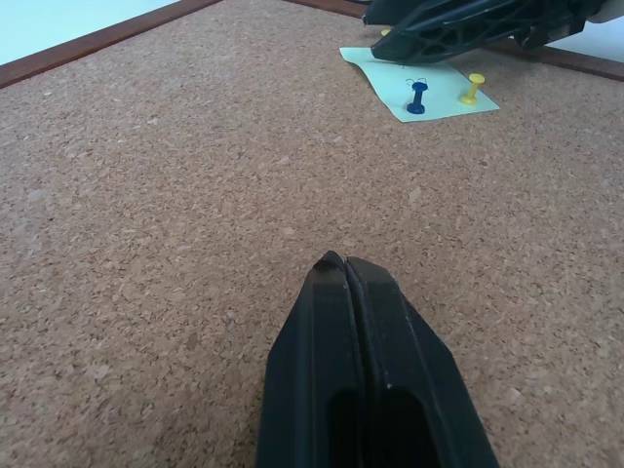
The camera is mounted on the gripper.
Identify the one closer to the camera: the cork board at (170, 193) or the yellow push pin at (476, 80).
the cork board
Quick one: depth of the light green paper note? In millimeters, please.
185mm
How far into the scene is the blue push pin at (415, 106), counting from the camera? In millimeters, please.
169mm
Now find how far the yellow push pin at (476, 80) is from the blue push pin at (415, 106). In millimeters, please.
31mm
